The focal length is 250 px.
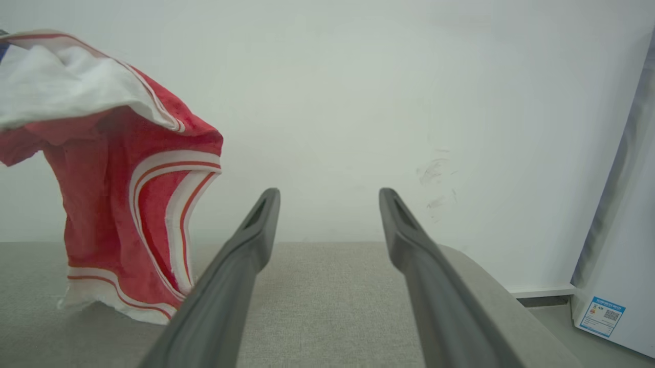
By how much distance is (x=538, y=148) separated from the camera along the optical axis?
0.644 meters

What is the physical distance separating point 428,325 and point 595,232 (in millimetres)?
1030

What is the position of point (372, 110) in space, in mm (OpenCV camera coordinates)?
(110, -169, 595)

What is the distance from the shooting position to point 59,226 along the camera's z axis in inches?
25.07

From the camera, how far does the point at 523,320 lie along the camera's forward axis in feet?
1.060

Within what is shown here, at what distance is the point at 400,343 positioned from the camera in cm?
28.3

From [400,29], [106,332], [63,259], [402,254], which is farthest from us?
[400,29]

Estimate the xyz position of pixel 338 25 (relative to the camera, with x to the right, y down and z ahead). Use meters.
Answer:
(0.027, -0.343, 0.543)

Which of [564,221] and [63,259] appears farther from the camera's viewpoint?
[564,221]

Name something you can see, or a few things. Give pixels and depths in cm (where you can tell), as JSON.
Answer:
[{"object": "garment", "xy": [102, 204], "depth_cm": 25.7}, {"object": "white cabinet", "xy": [614, 285]}]

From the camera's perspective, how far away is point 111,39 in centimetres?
52.9

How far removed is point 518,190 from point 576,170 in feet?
0.588

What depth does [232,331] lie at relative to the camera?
6.4cm

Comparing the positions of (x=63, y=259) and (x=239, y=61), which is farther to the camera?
(x=239, y=61)

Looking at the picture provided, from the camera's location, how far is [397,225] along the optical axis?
85 mm

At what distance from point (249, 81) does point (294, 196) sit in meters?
0.293

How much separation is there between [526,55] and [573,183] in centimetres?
39.2

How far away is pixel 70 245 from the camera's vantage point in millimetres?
260
